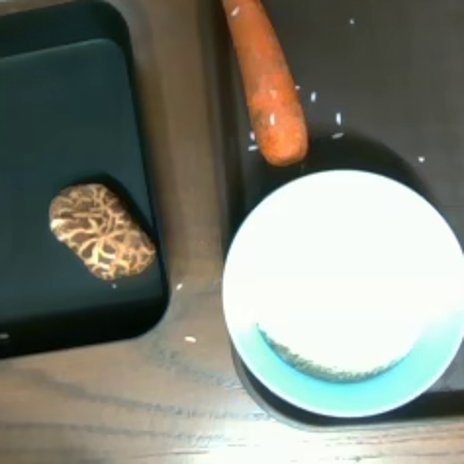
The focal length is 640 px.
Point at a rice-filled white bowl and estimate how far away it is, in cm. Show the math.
Location: (347, 286)
Endpoints: (346, 171), (346, 416)
Size in pixels = 416 − 171 = 245 px
True size ≈ 12.1 cm
Depth = focal length × true size / size in pixels = 640 × 12.1 / 245 = 31.6 cm
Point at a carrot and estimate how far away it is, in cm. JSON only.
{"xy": [275, 106], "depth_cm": 34.3}
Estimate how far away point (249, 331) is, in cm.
33.3
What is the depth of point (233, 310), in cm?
32.2
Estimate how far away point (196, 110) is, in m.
0.376
